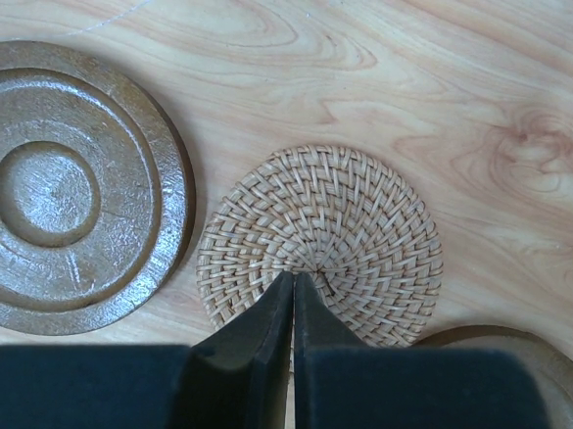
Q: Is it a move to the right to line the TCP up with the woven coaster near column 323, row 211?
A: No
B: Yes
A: B
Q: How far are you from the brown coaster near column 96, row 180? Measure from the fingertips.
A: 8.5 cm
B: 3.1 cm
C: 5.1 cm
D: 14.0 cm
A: A
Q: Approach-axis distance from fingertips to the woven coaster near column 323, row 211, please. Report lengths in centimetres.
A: 2.3 cm
